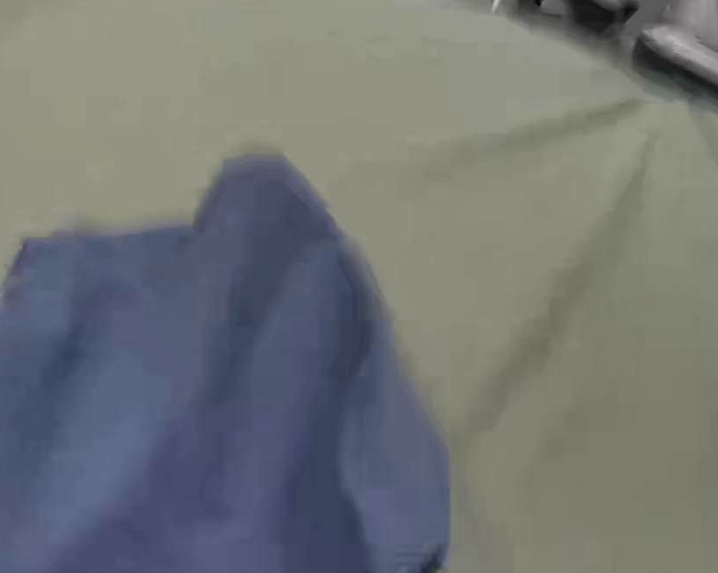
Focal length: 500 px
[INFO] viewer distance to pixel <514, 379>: 0.209 metres.
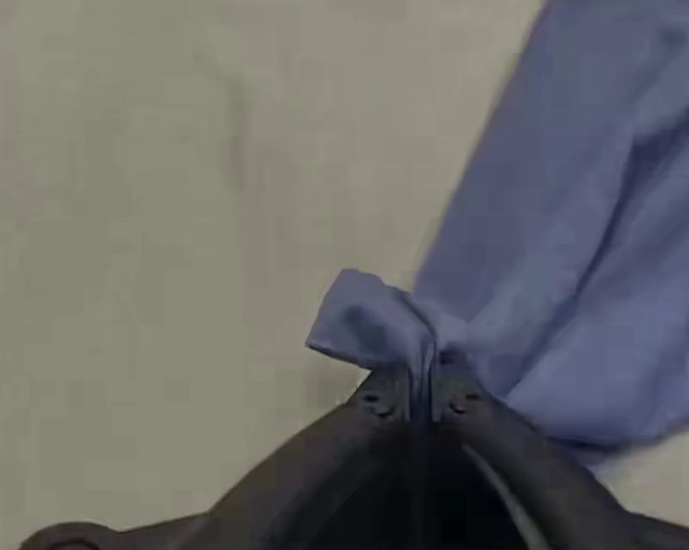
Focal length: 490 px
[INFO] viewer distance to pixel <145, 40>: 0.325 metres.
